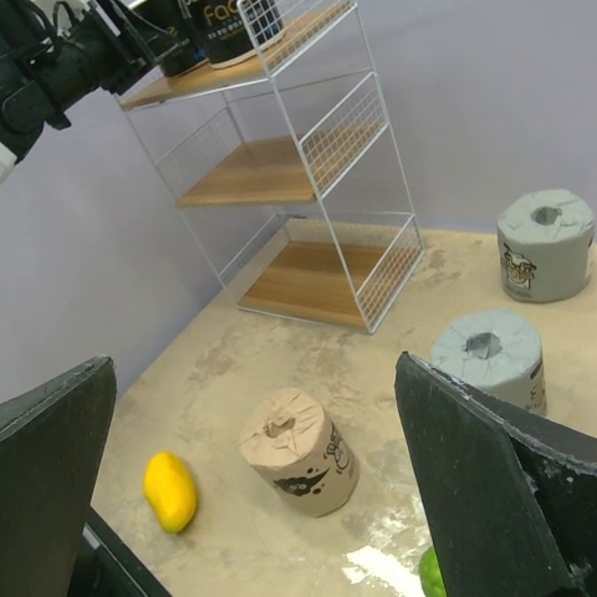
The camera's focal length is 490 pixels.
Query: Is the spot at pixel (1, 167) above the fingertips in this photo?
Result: yes
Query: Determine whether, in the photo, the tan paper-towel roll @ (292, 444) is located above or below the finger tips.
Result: below
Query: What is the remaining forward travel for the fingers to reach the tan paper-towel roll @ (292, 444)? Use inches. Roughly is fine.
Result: 5
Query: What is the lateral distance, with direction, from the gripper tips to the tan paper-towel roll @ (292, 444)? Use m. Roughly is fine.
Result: right by 0.04
